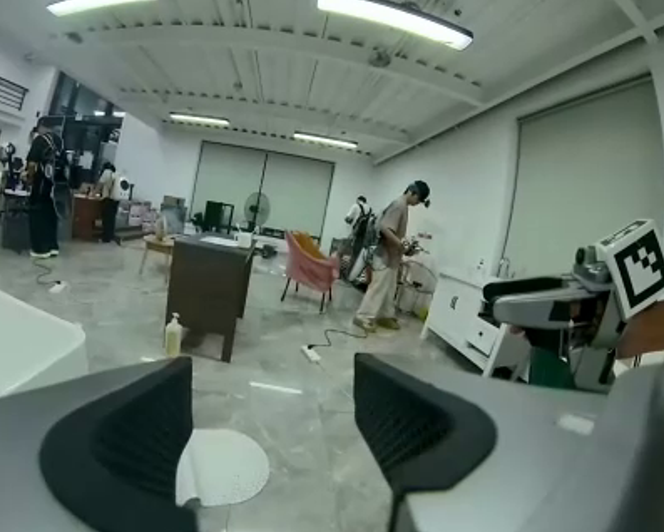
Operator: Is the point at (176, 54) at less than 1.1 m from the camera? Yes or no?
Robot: no
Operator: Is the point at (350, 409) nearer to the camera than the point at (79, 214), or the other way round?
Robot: the point at (350, 409)
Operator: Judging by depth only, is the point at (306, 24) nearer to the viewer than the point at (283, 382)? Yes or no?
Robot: no
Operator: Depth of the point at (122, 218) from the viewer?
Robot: 4.33 m
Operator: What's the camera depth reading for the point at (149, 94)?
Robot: 3.17 m
